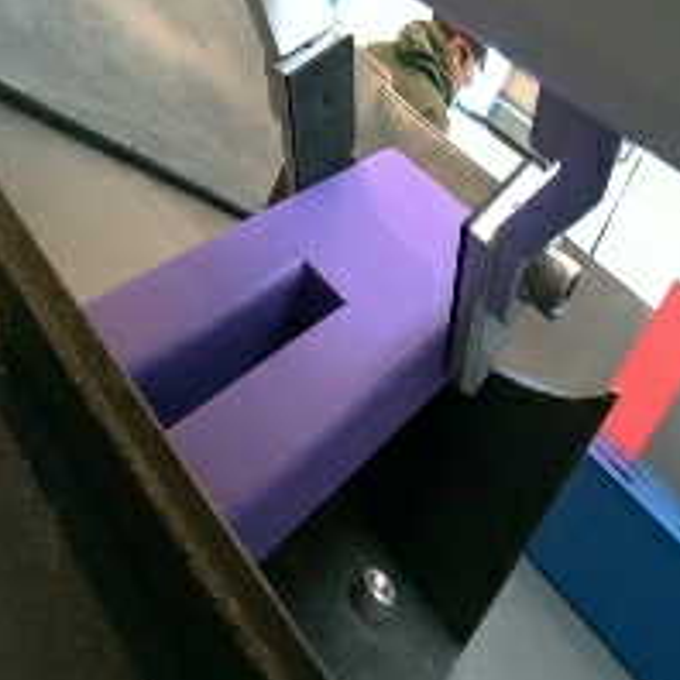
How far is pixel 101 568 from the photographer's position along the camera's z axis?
104mm

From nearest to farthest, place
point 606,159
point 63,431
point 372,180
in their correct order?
point 606,159 < point 63,431 < point 372,180

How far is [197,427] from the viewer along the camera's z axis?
0.099 m

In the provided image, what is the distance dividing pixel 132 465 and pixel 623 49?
0.072m

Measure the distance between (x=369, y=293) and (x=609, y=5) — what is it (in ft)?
0.235

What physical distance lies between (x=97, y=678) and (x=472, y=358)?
86 mm

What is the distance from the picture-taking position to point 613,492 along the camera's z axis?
243 mm

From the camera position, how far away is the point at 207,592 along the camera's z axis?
6.5 cm

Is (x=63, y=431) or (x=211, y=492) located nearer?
(x=211, y=492)

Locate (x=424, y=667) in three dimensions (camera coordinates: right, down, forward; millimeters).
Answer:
(21, 62, 130)

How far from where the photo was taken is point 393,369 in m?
0.116

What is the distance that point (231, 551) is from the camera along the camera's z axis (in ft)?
0.218

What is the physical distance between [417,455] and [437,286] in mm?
43

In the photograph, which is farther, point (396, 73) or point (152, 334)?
point (396, 73)

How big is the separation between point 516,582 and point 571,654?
0.030 metres

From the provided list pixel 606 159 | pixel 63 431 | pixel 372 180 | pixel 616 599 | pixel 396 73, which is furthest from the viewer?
pixel 396 73

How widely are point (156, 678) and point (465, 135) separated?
2.852 m

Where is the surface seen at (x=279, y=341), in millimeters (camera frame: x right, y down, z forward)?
(-15, 0, 132)

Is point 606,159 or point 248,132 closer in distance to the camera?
point 606,159

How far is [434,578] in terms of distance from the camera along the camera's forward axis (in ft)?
0.497

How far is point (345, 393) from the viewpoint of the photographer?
4.32 inches

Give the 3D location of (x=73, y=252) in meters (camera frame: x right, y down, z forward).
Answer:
(-0.094, -0.023, 0.195)

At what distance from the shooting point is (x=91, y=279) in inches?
7.41
